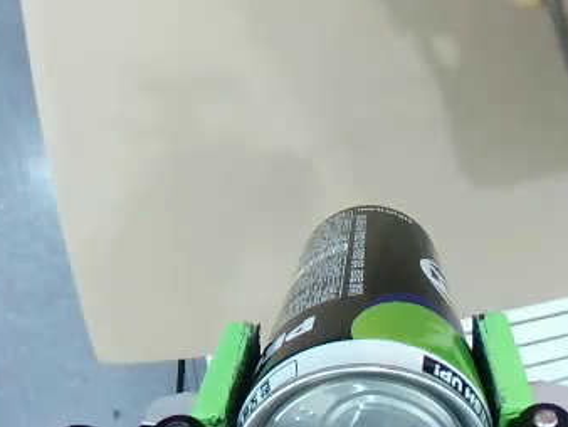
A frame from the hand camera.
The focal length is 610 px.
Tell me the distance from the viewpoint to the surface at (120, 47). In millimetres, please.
The depth is 515 mm.
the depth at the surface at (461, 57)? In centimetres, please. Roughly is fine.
Close to 49 cm.
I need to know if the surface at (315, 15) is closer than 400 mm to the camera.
no
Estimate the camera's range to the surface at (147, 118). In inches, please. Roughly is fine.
The camera is 21 in from the surface at (147, 118).
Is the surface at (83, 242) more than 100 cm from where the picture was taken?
no
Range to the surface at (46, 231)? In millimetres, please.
I'd say 1500 mm.
